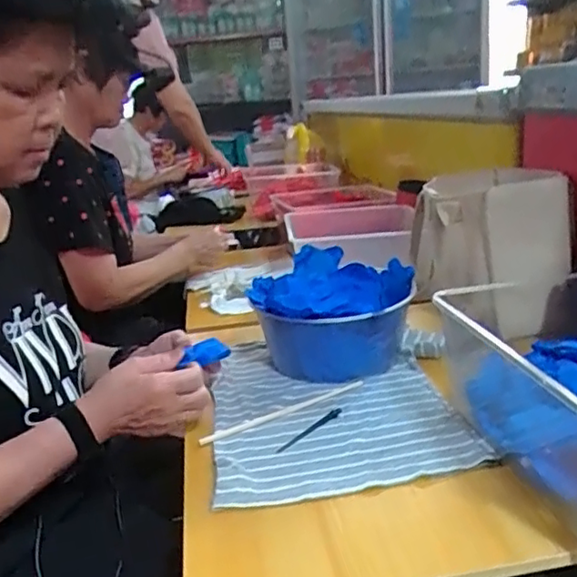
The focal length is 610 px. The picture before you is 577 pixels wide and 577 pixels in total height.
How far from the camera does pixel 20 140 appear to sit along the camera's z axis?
793 mm

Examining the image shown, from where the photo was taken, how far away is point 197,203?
2.711 metres

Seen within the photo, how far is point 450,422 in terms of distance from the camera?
2.346ft

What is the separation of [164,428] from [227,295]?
0.842 metres

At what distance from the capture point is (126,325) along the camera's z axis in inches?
57.11

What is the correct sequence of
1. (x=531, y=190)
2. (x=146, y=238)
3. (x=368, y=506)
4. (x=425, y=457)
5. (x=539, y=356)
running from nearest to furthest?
(x=368, y=506)
(x=425, y=457)
(x=539, y=356)
(x=531, y=190)
(x=146, y=238)

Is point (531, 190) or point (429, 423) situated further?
point (531, 190)

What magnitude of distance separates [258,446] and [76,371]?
29.1 centimetres

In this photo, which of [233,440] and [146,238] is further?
[146,238]

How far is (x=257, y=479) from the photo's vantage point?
62.7 centimetres

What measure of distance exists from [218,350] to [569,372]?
40.2cm

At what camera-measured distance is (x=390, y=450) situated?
66.5 cm

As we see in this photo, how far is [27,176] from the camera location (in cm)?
80.9

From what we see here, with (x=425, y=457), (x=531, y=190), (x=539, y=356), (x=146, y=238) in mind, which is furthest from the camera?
(x=146, y=238)

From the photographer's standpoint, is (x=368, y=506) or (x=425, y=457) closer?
(x=368, y=506)

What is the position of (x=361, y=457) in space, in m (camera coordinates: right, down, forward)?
(0.079, 0.182, 0.655)

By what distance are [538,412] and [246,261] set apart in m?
1.492

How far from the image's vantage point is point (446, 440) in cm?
67.3

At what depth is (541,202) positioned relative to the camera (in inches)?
39.76

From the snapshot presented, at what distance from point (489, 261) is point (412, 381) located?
0.343m

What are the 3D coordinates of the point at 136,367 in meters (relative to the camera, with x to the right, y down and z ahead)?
(-0.169, 0.088, 0.677)

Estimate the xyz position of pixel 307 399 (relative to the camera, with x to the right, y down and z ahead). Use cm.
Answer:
(2.4, 14.3, 77.7)

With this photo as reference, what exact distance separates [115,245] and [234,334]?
0.655 meters
